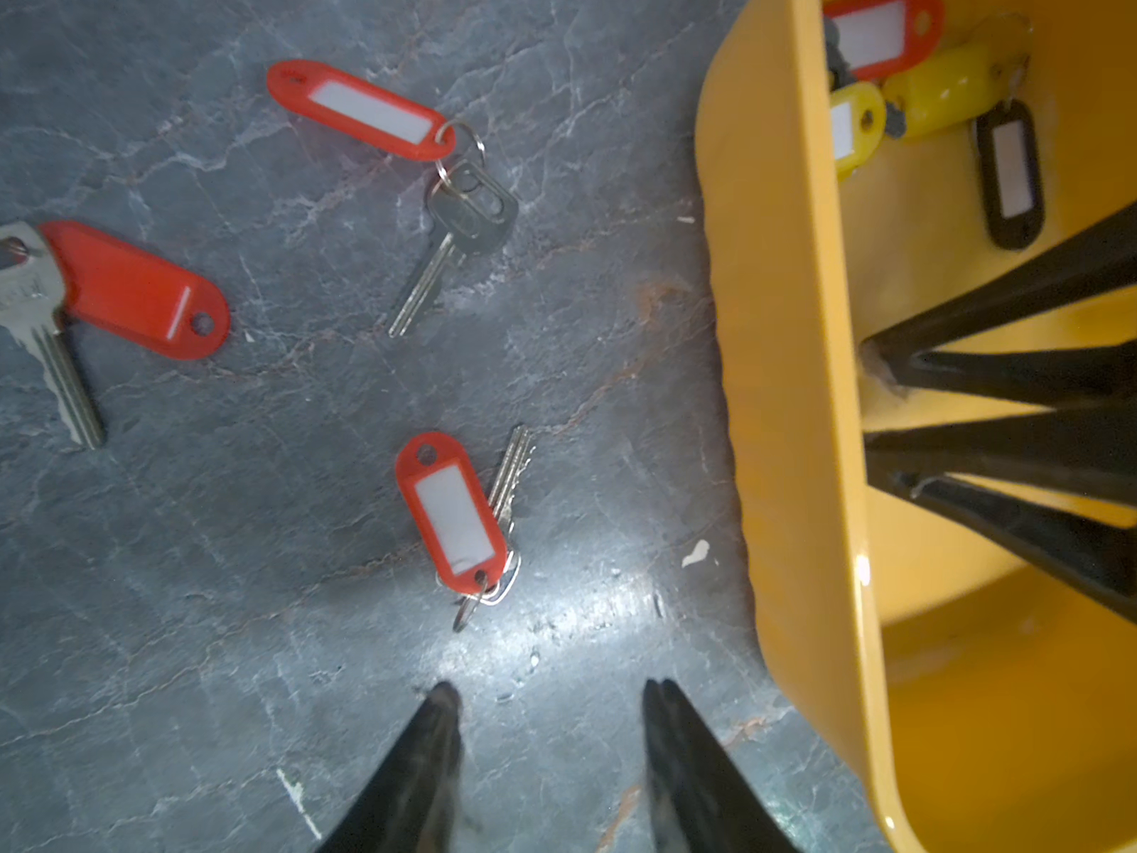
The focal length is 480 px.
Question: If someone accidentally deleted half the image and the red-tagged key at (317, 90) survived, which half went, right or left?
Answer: right

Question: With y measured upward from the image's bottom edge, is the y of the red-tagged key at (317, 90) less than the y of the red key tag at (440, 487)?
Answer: no

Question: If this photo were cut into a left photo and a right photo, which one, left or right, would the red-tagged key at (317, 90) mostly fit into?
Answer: left

